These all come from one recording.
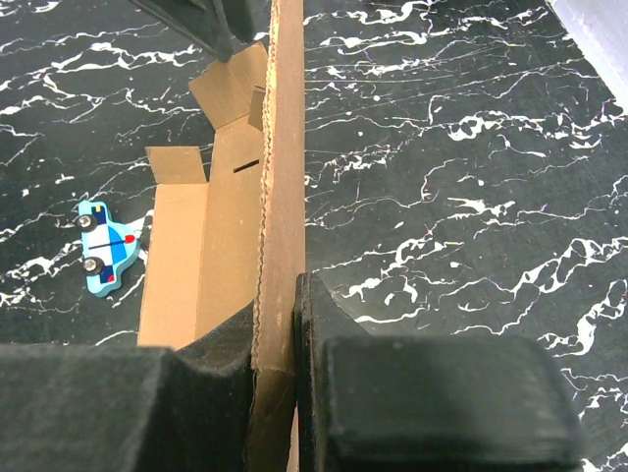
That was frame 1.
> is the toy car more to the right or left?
left
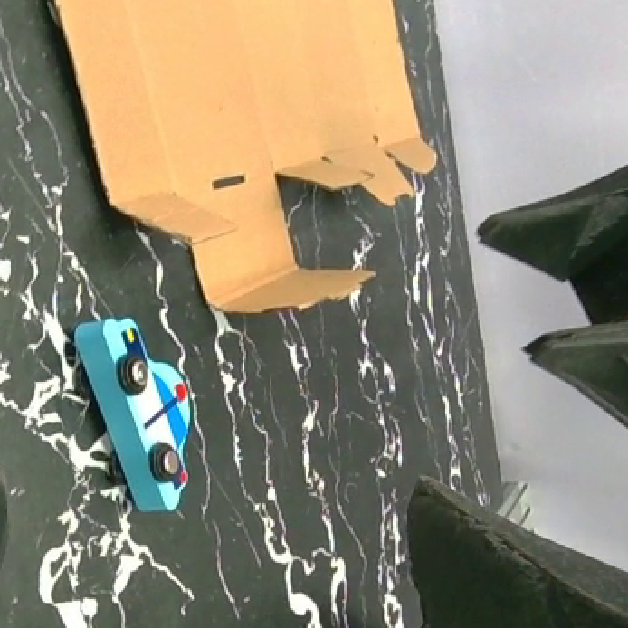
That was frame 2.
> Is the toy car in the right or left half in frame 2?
left
